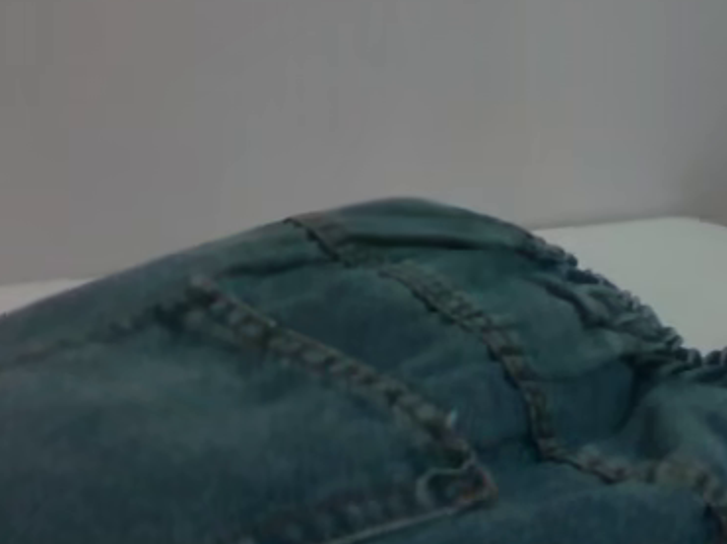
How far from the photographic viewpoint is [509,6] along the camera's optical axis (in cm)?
61.0

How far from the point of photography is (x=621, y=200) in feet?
2.295

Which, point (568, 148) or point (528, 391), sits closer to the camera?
point (528, 391)

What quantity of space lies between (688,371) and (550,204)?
0.310 m

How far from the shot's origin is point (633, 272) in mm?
611

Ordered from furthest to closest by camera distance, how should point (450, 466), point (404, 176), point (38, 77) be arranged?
point (404, 176), point (38, 77), point (450, 466)

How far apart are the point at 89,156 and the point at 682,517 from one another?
30.6 cm

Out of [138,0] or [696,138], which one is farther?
[696,138]

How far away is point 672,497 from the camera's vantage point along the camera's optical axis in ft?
0.956

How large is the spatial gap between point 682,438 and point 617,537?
0.174 feet

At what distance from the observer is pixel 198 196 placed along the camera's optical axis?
54.1cm

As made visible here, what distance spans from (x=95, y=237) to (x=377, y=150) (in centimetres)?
15.0

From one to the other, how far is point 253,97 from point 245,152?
26 millimetres

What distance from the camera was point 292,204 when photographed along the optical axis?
574 mm

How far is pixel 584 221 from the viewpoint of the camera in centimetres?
69.1

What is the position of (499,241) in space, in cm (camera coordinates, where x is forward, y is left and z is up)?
(40.1, -4.6, 1.0)

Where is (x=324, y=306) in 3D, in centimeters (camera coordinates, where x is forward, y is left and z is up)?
(34.9, 1.1, -1.0)

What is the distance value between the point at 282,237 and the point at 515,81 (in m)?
0.283

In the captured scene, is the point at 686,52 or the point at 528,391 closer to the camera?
the point at 528,391

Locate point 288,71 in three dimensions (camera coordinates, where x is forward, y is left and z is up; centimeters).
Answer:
(55.2, 3.4, 9.2)

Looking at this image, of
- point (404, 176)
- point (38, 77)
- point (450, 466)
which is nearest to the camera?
point (450, 466)

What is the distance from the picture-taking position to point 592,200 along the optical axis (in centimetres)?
68.6

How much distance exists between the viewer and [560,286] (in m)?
0.380
